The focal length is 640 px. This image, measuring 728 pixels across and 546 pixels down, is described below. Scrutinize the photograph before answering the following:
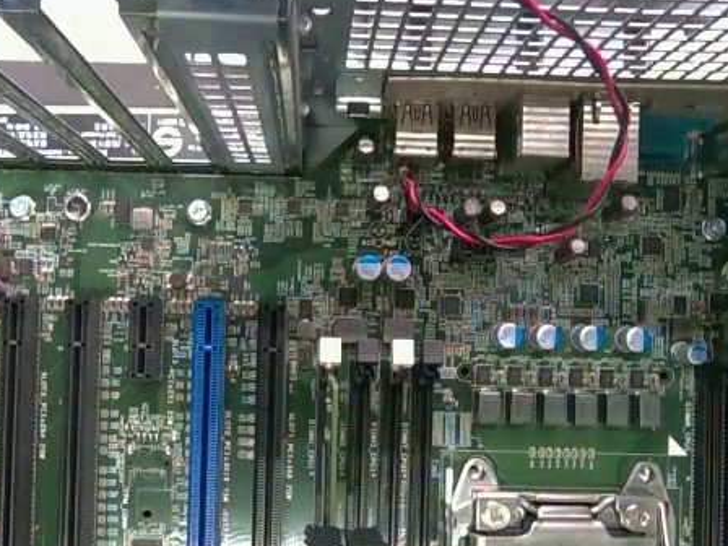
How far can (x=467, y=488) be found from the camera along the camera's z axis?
208 millimetres

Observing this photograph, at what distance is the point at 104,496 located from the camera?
19.9 centimetres

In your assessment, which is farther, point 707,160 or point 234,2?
point 707,160

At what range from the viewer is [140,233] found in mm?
207

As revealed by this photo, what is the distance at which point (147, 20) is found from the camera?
10.6 centimetres

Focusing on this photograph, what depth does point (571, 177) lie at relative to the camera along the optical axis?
198 mm

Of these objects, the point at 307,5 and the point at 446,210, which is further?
the point at 446,210

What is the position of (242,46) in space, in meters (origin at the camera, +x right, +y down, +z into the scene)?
(-0.022, -0.040, 0.115)

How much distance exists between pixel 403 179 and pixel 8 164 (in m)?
0.131

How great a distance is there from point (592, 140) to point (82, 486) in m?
0.190

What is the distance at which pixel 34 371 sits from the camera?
0.653ft

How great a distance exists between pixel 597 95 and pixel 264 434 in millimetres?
144

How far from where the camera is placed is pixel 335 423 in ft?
0.673

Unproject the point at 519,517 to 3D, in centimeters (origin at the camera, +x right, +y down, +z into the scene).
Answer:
(5.0, 7.9, 20.7)

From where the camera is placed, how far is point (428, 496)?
206 millimetres

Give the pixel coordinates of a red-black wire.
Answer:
(522, 242)

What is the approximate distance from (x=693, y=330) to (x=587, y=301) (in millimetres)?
37

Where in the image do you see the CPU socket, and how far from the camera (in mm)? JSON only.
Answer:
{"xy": [559, 537], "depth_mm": 203}

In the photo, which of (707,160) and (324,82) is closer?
(324,82)
